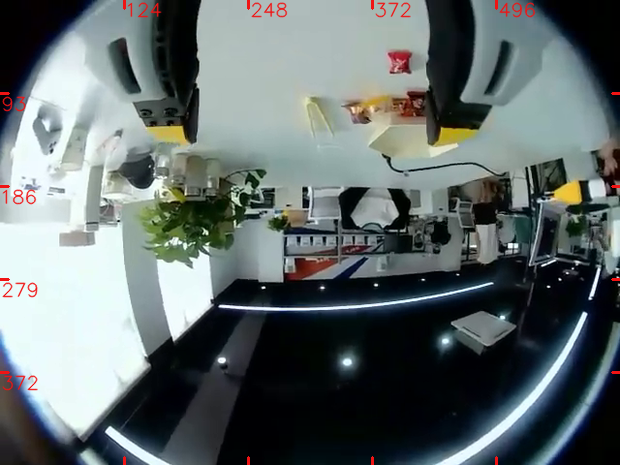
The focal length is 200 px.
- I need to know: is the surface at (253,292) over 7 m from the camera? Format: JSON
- {"estimate": false}
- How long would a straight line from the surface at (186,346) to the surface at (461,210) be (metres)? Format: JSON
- {"estimate_m": 5.30}
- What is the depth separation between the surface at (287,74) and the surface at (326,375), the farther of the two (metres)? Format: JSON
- {"estimate_m": 1.99}
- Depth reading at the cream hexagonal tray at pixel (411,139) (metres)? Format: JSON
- {"estimate_m": 0.42}
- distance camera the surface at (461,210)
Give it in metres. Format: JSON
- {"estimate_m": 3.10}
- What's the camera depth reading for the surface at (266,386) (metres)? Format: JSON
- {"estimate_m": 1.94}
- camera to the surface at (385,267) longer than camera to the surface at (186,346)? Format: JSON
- {"estimate": true}
